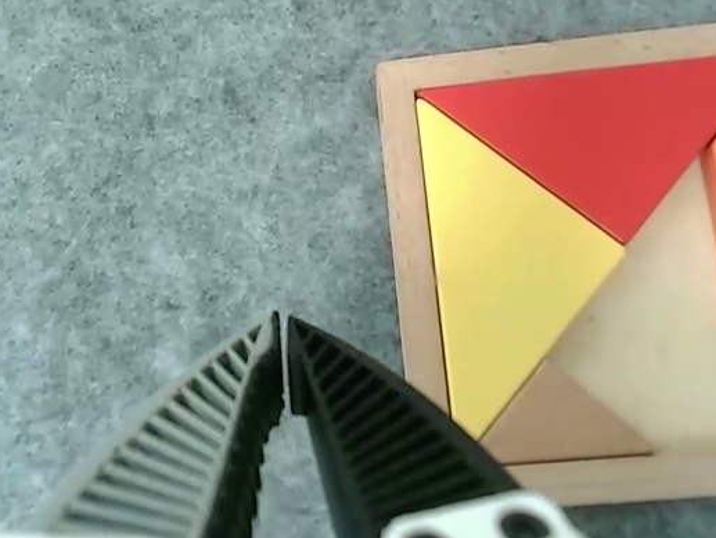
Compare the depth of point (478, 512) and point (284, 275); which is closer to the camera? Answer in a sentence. Of point (478, 512) and point (284, 275), the lower depth value goes to point (478, 512).
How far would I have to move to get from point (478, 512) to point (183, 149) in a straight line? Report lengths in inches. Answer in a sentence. The Euclidean distance from point (478, 512) to point (183, 149) measures 5.6 inches.
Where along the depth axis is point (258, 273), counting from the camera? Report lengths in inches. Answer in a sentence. The distance from the camera to point (258, 273) is 7.0 inches.
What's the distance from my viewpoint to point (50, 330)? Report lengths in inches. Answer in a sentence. The camera is separated from point (50, 330) by 7.0 inches.
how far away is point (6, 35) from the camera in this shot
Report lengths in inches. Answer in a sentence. From the look of it, point (6, 35) is 7.8 inches from the camera.
